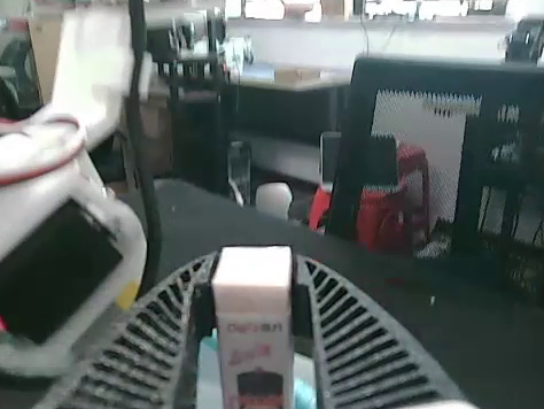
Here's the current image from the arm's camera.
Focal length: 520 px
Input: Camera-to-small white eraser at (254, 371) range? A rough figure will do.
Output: 5 inches
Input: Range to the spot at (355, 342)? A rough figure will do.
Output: 4 inches
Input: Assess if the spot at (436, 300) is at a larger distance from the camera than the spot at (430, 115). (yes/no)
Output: No
